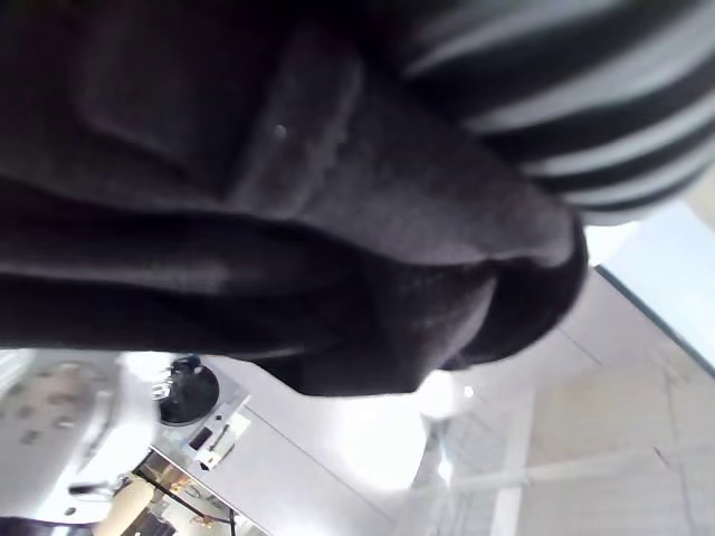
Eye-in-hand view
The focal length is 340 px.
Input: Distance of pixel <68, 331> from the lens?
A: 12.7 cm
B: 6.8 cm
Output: B
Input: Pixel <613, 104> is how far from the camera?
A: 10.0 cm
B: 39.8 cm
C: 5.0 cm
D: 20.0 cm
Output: C
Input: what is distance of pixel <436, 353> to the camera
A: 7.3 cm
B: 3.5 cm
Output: A
